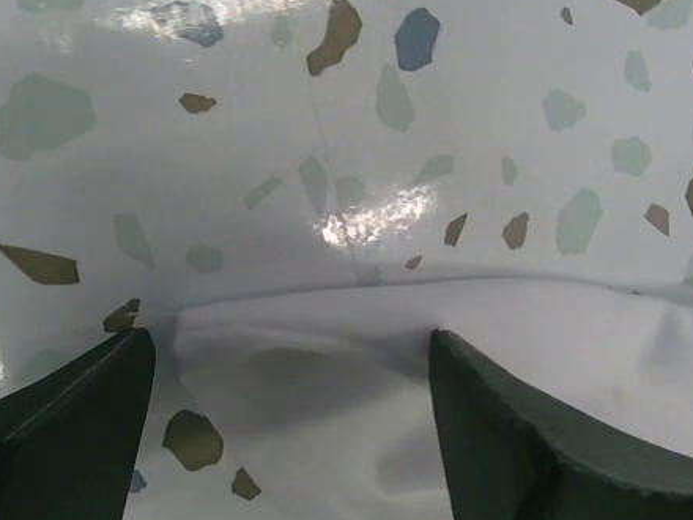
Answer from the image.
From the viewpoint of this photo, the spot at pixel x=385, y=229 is 6.5 inches away.
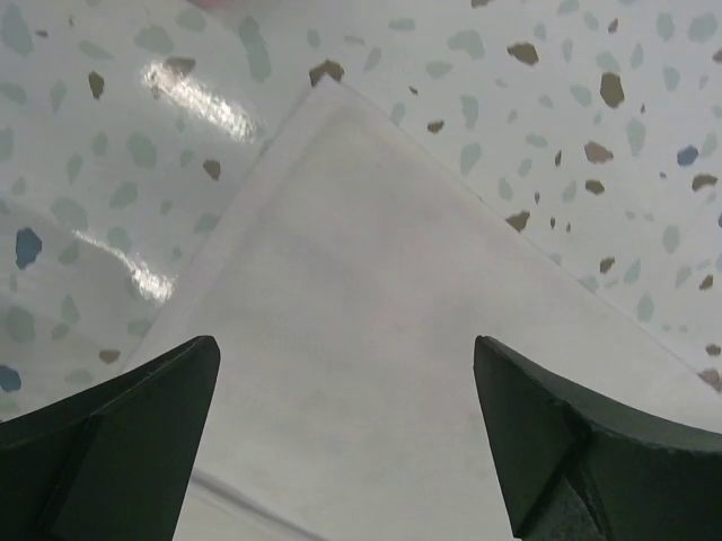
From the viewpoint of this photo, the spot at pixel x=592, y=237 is 11.1 inches away.
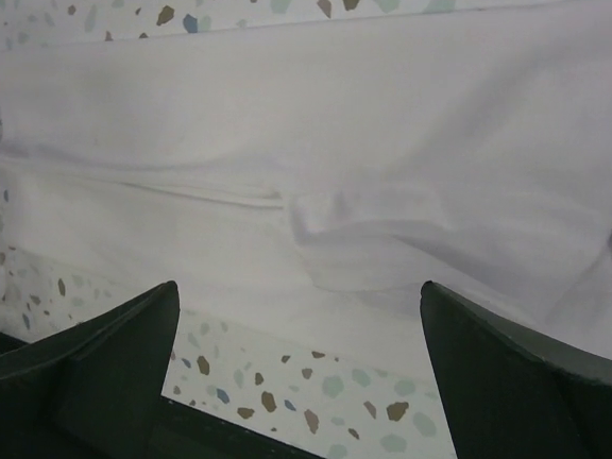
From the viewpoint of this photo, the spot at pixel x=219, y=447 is 15.0 inches away.
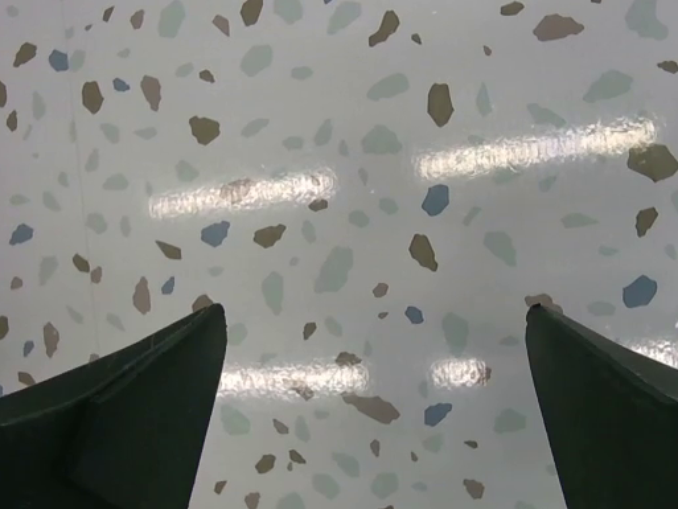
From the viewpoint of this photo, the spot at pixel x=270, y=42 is 10.8 inches away.
